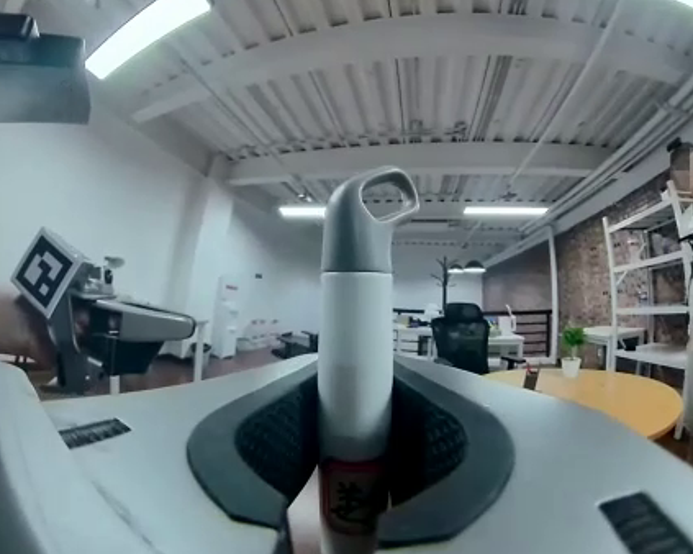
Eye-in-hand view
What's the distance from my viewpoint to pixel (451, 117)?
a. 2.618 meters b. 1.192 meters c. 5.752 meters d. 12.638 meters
a
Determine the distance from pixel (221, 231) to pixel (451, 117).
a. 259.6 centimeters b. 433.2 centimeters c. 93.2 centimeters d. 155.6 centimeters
b
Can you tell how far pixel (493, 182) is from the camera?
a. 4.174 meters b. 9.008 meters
a
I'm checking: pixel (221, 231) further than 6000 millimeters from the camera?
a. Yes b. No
b
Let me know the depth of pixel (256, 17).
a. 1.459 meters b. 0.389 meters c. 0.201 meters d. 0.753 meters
a
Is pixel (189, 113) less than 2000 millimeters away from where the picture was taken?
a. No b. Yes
a
